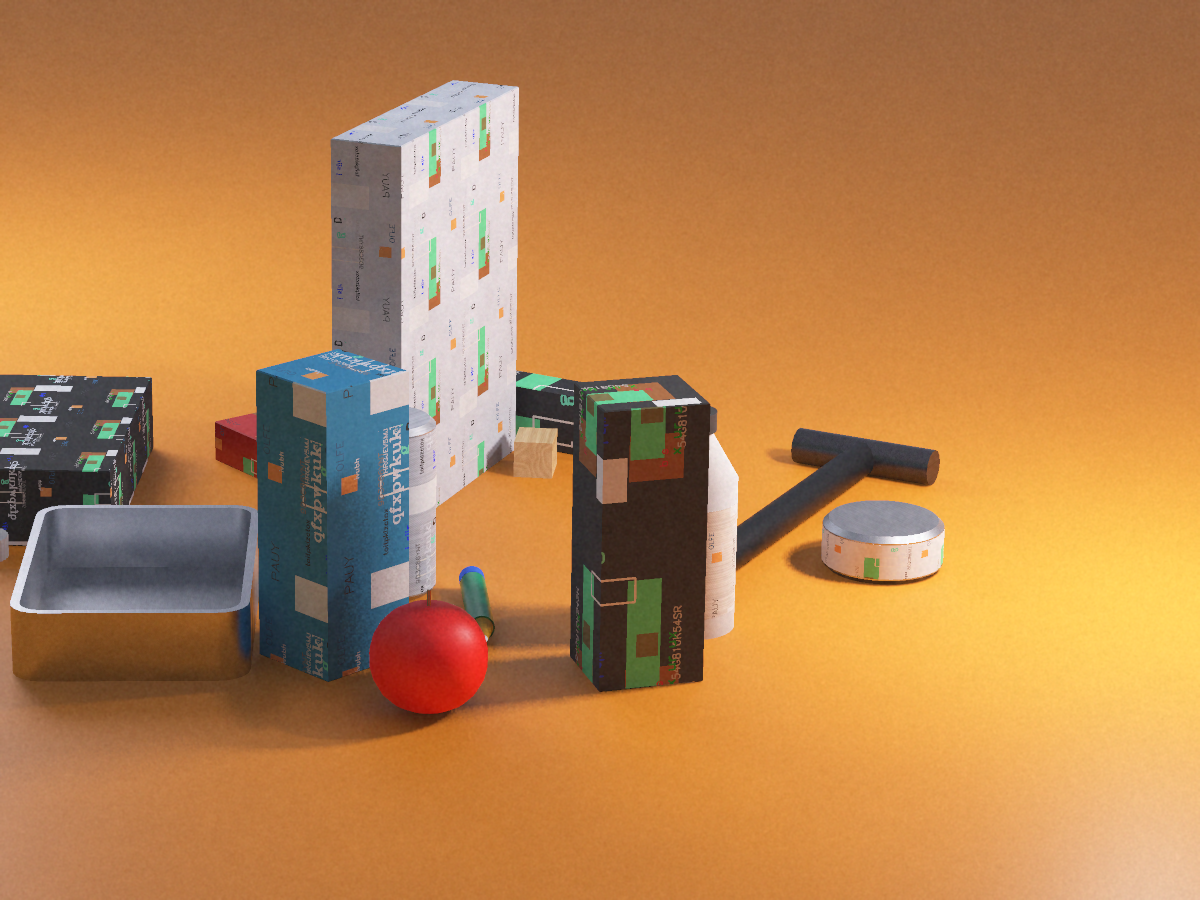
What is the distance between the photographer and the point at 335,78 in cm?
397.7

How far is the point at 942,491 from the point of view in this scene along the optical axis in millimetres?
2653

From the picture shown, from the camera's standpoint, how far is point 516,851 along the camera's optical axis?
6.673ft

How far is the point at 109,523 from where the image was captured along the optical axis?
2449 mm

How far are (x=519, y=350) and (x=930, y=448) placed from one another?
40.6 centimetres

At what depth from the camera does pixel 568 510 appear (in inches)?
102.27

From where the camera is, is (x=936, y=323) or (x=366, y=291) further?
(x=936, y=323)

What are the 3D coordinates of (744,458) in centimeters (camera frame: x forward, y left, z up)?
(271.9, -11.0, -0.6)

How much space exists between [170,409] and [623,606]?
676 mm

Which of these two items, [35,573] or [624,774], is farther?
[35,573]

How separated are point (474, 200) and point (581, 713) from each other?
504mm

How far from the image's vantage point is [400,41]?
13.697 ft

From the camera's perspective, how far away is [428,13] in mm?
4336

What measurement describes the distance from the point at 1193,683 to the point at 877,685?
0.673 ft

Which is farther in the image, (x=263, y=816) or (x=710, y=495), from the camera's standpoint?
(x=710, y=495)

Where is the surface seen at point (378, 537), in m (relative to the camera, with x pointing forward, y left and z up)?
(2.275, 0.141, -0.056)

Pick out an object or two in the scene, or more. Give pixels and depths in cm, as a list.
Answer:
- box (331, 508): 223.8 cm
- hammer (830, 482): 260.3 cm

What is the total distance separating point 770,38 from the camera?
13.869 feet
